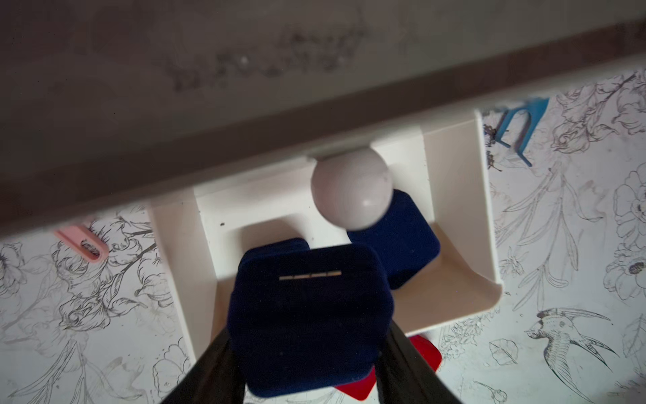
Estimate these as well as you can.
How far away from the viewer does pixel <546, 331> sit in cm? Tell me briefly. About 29.8 cm.
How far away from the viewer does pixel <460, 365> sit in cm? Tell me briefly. About 29.2 cm.
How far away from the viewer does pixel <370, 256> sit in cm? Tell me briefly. About 8.0 cm.
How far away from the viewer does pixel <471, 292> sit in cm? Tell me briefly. About 15.3 cm.
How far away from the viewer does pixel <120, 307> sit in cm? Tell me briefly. About 25.3 cm.
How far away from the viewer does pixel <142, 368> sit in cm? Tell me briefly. About 26.1 cm.
